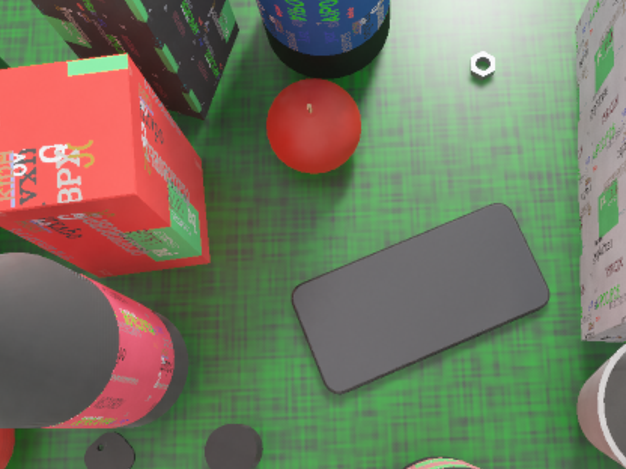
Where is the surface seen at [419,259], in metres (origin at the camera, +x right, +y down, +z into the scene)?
(0.069, 0.016, 0.566)

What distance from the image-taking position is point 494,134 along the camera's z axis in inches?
23.16

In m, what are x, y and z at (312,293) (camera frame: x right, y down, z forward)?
(0.000, 0.038, 0.567)

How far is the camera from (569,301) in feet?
1.839

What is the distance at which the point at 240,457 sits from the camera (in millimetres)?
530

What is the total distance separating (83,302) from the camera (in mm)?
391

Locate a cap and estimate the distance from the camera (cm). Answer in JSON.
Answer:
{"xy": [233, 450], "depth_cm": 53.1}

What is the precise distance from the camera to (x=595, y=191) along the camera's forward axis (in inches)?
20.73

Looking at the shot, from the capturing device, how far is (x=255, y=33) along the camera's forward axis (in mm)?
618

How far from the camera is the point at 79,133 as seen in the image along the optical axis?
422 millimetres

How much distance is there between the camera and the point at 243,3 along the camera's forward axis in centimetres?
62.3
